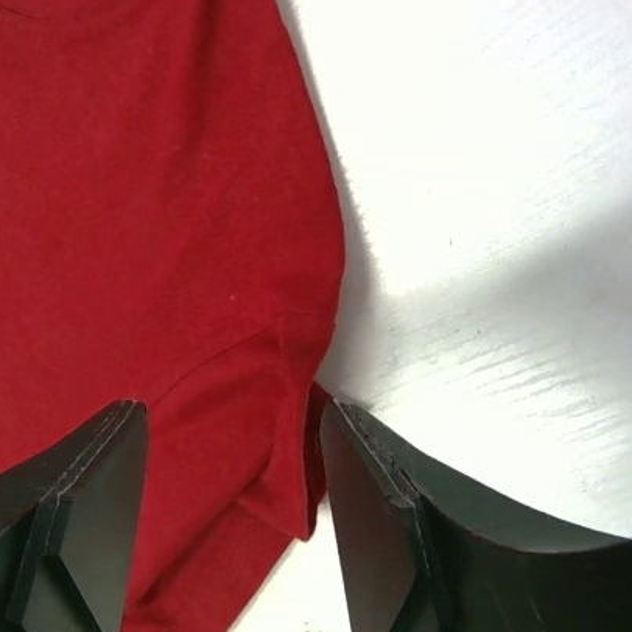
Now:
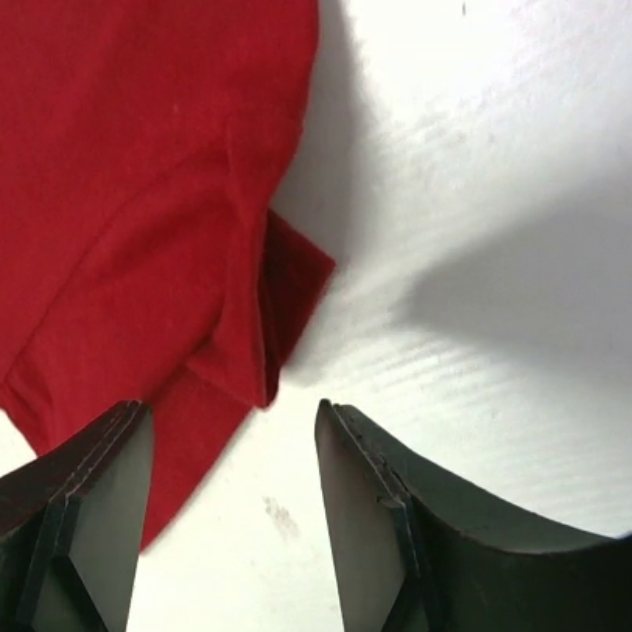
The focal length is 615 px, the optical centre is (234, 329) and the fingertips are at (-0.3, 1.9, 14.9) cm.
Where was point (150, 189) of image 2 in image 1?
[211, 360]
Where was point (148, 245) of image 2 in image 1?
[208, 402]
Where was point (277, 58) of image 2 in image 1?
[314, 271]
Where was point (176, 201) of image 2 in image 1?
[234, 373]
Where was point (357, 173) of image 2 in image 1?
[378, 355]
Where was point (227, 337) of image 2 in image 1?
[274, 478]
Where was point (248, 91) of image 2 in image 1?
[293, 295]
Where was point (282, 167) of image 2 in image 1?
[320, 355]
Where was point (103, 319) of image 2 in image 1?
[166, 460]
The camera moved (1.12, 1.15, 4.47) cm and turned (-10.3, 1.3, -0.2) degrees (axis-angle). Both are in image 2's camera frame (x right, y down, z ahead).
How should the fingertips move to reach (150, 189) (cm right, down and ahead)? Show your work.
Match in image 1: (211, 360)
Lens distortion: small
Corrected for the turn = (211, 360) rotated by (10.3, -1.3, 0.2) degrees = (197, 249)
Disparity in y = 249 - 189 = 60 px
Pixels from centre = 249 - 329 = -80 px
Depth = (focal length · move down - pixels from centre · move ahead) / disparity = (615 · 1.15 - (-80) · 4.47) / 60 = (707.25 - (-357.6)) / 60 = 1064.85 / 60 = 17.7 cm
Right of the camera = (x - centre x) · depth / focal length = (150 - 234) · 17.7 / 615 = -2.4 cm
Down from the camera = (y - centre y) · depth / focal length = (189 - 329) · 17.7 / 615 = -4.0 cm
From the fingertips = (right, down, depth) - fingertips = (-2.4, -4.0, 17.7) - (-0.3, 1.9, 14.9) = (-2.1, -5.9, 2.8) cm
Between the fingers? no
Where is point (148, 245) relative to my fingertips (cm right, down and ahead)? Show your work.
Match in image 1: (208, 402)
Lens distortion: small
Corrected for the turn = (208, 402) rotated by (10.3, -1.3, 0.2) degrees = (194, 291)
Disparity in x = 194 - 148 = 46 px
Pixels from centre = 194 - 234 = -40 px
Depth = (focal length · move right - pixels from centre · move ahead) / disparity = (615 · 1.12 - (-40) · 4.47) / 46 = (688.8 - (-178.8)) / 46 = 867.6 / 46 = 18.9 cm
Right of the camera = (x - centre x) · depth / focal length = (148 - 234) · 18.9 / 615 = -2.6 cm
Down from the camera = (y - centre y) · depth / focal length = (245 - 329) · 18.9 / 615 = -2.6 cm
From the fingertips = (right, down, depth) - fingertips = (-2.6, -2.6, 18.9) - (-0.3, 1.9, 14.9) = (-2.3, -4.5, 4.0) cm
Between the fingers? no
